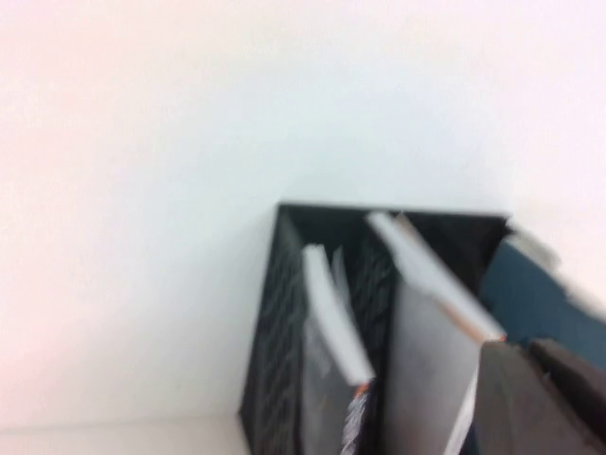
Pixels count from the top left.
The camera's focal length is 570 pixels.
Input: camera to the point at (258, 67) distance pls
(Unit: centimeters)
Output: The point at (258, 67) sits about 43.0 centimeters away.
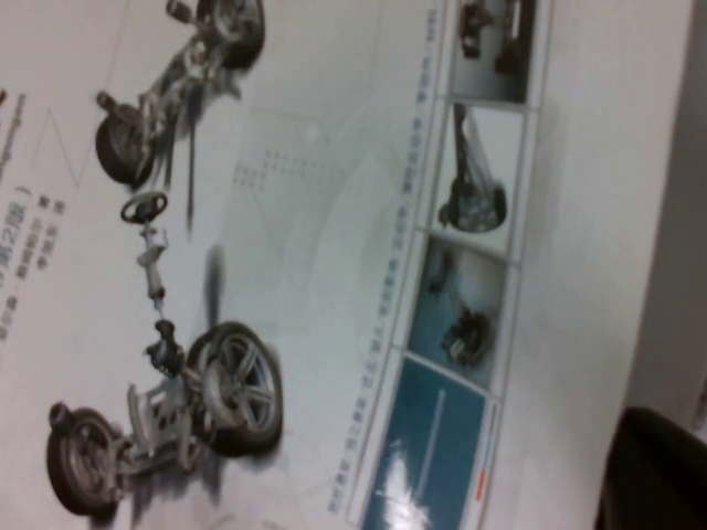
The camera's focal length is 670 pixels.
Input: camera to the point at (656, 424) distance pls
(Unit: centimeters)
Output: The point at (656, 424) sits about 10.6 centimeters away.
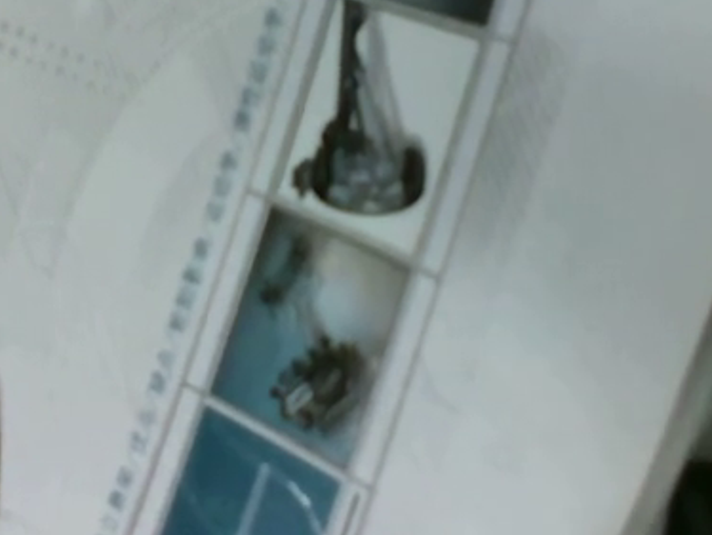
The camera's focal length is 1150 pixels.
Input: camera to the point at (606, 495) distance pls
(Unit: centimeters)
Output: The point at (606, 495) sits about 10.3 centimeters away.
